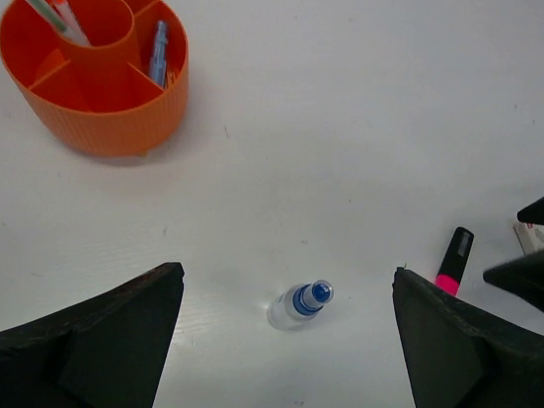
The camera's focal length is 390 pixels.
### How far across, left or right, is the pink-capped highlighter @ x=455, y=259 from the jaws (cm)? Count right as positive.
+18.2

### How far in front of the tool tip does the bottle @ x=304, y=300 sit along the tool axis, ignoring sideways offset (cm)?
6.0

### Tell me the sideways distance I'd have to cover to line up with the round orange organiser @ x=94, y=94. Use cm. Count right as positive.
-18.3

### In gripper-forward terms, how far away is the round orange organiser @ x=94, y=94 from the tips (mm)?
233

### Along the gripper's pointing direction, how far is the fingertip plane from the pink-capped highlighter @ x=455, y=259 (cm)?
17.7

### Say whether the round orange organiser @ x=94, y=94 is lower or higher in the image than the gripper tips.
higher

